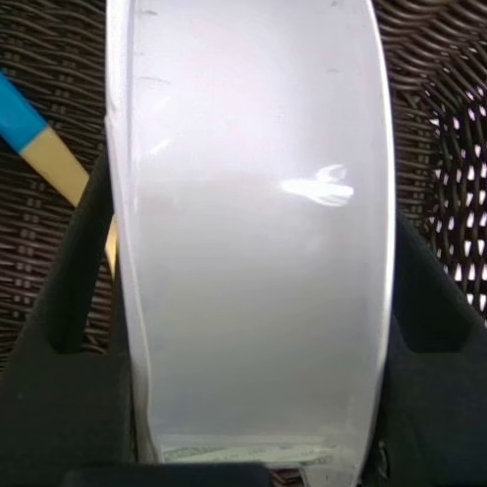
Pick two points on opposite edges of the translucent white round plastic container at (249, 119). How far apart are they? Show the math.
Physical span ≈ 3.4 cm
Opposite edges: (118, 217), (394, 217)
Span in the image = 394 − 118 = 276 px
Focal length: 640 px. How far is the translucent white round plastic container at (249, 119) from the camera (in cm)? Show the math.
Depth = focal length × physical span ÷ span in the image = 640 × 3.4 ÷ 276 = 7.9 cm
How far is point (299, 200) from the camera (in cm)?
7.8
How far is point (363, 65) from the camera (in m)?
0.085
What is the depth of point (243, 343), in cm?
8.0
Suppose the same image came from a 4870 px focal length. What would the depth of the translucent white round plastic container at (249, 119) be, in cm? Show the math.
Depth = focal length × physical span ÷ span in the image = 4870 × 3.4 ÷ 276 = 60.0 cm
